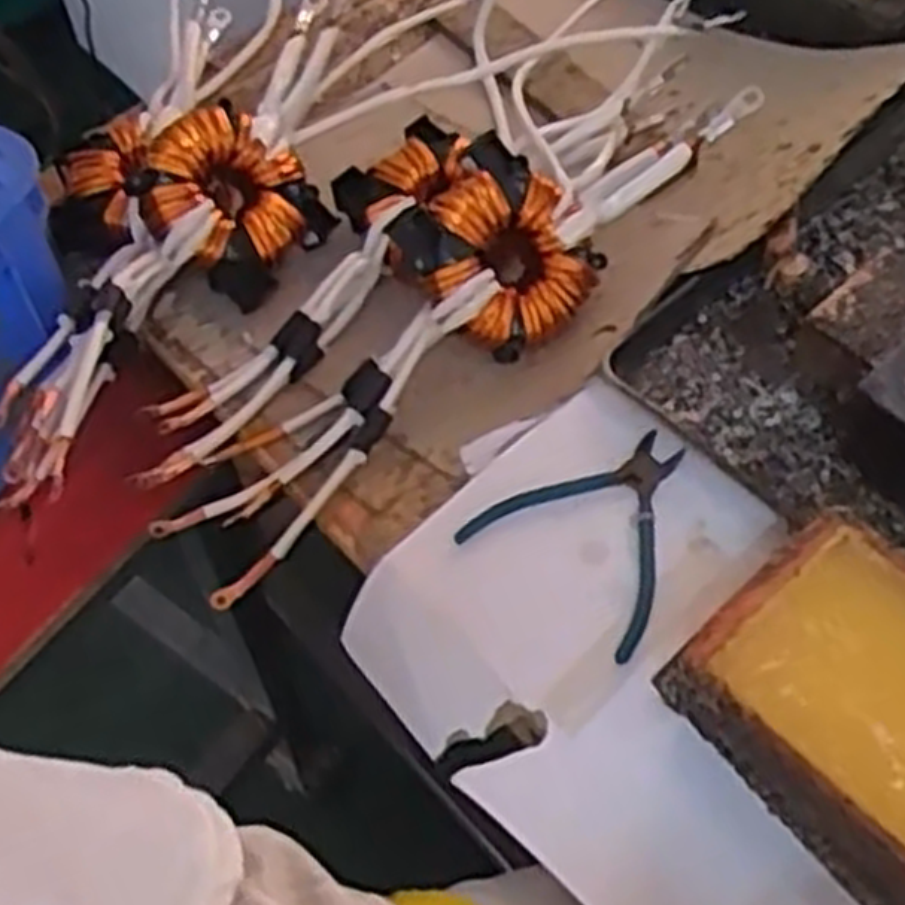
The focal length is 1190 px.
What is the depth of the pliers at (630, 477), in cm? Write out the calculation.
Edges: (456, 531), (629, 661)
Actual size parallel to the image plane ≈ 13.1 cm
Size in pixels = sqrt((629 - 456)^2 + (661 - 531)^2) = 216 px
Distance = focal length * actual size / size in pixels = 1190 * 13.1 / 216 = 72.2 cm
